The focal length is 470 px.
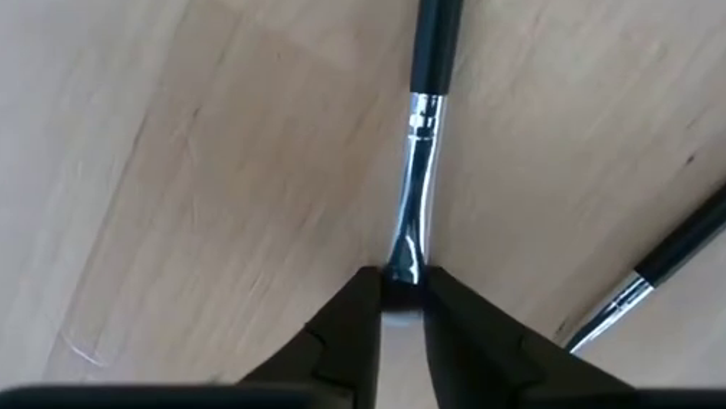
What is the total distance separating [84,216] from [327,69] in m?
0.056

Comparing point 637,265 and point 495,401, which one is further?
point 637,265

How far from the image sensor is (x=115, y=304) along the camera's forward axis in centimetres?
9.8

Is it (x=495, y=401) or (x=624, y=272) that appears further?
(x=624, y=272)

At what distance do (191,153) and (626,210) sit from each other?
0.264 feet

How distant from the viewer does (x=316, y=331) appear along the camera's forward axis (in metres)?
0.073

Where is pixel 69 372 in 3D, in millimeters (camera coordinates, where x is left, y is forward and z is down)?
(69, 108, 40)

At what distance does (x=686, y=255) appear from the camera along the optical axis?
0.088 metres

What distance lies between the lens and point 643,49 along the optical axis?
76mm

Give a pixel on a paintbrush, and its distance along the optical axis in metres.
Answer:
(424, 114), 0.079 metres

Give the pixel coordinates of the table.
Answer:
(121, 170)

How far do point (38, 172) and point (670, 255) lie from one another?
12.1 centimetres

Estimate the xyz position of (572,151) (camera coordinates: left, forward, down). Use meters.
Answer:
(-0.037, 0.083, -0.009)

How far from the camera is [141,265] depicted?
94 millimetres

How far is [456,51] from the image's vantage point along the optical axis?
0.244 ft

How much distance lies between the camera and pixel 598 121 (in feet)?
0.264

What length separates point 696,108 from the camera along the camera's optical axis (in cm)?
7.9
